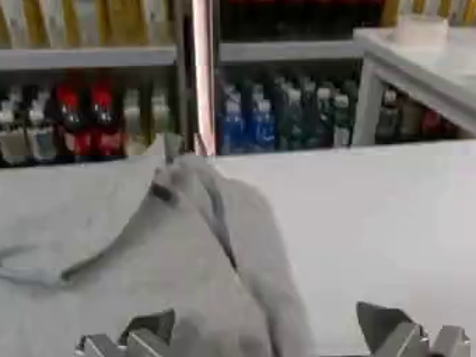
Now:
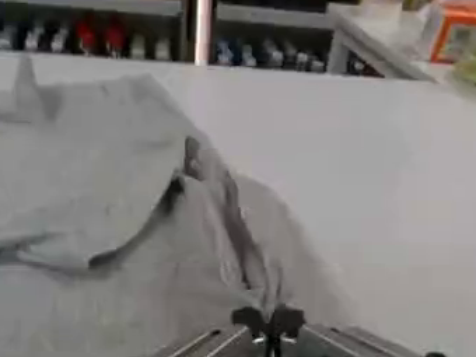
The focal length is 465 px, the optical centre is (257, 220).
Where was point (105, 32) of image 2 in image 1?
[92, 92]
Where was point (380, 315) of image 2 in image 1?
out of view
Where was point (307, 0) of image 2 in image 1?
[326, 28]
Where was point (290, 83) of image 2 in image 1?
[358, 172]
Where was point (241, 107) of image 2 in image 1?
[299, 241]
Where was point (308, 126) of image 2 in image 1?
[423, 270]
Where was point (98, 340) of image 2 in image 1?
out of view
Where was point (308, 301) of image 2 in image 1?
out of view
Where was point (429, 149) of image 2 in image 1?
out of view
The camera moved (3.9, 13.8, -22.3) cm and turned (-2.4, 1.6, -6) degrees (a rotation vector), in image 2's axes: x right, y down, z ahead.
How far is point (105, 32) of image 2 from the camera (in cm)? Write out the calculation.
Same point in image 1: (92, 92)
Lens distortion: small
Without the rotation = (92, 92) rotated by (2.4, -1.6, 6) degrees = (91, 52)
Parallax in y = 52 - 32 = 20 px
Pixels from centre = 52 - 220 = -168 px
Depth = (focal length * move down - pixels from centre * move ahead) / parallax = (465 * 13.8 - (-168) * (-22.3)) / 20 = (6417 - 3746.4) / 20 = 2670.6 / 20 = 133.5 cm
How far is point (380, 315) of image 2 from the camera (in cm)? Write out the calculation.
Same point in image 1: out of view, so can't triangulate
Depth: about 29.9 cm
